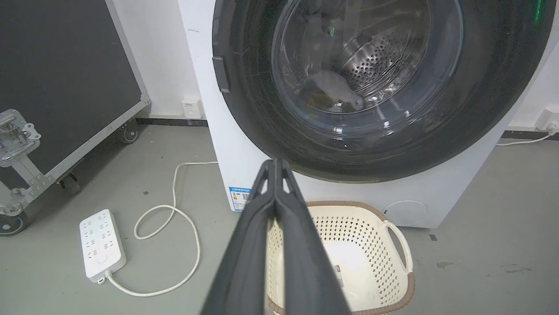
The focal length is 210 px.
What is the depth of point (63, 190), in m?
0.841
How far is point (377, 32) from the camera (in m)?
0.360
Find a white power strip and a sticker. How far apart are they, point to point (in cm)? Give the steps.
White power strip: pixel (101, 245), depth ≈ 60.7 cm
Sticker: pixel (239, 193), depth ≈ 61.5 cm
Offset across the image ≈ 43.7 cm
Depth offset = 61.5 − 60.7 = 0.8 cm
Distance = √(offset across the image² + depth offset²) = √(43.7² + 0.8²) = 43.7 cm
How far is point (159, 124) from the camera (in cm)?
122.3
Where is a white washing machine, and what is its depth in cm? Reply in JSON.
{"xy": [365, 89], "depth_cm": 42.4}
